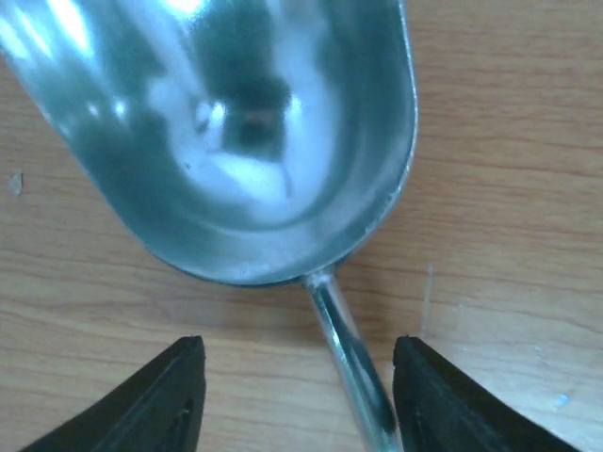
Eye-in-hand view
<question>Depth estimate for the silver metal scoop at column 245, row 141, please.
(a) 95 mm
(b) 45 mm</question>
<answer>a</answer>
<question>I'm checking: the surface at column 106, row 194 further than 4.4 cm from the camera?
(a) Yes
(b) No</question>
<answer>a</answer>
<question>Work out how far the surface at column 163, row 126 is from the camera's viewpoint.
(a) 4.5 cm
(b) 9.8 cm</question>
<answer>b</answer>
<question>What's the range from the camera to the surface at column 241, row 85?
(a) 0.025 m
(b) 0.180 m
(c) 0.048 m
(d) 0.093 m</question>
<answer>d</answer>
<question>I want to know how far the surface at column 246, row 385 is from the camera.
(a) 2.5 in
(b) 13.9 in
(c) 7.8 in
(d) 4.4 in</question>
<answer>d</answer>
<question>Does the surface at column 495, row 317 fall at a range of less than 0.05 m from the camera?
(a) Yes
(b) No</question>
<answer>b</answer>
